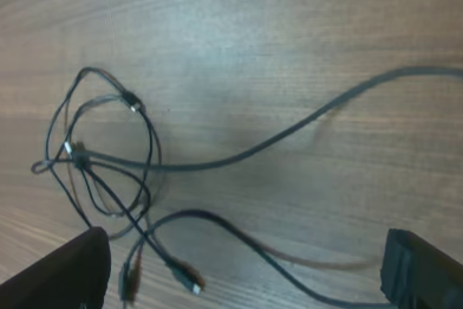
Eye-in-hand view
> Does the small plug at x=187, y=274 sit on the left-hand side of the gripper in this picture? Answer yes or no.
yes
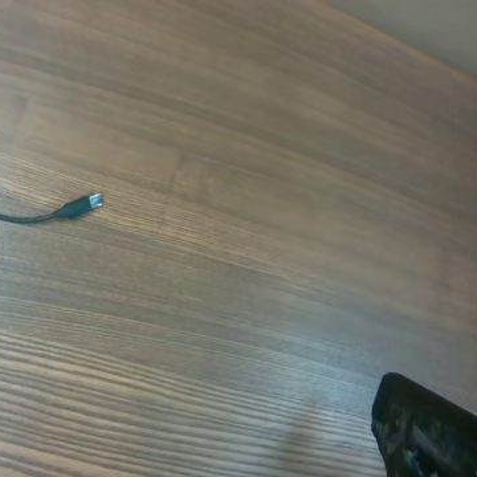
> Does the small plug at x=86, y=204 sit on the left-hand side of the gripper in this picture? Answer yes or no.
yes
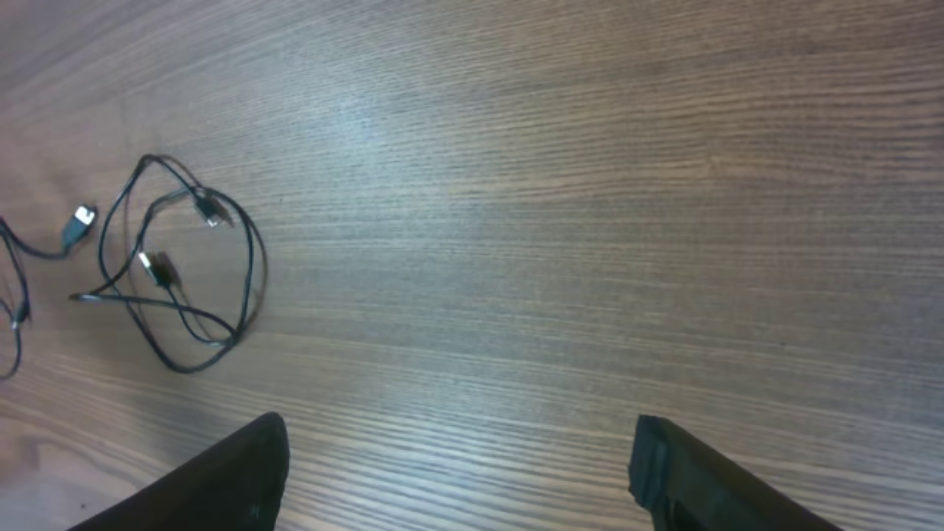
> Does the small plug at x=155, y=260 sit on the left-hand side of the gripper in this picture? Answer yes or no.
yes
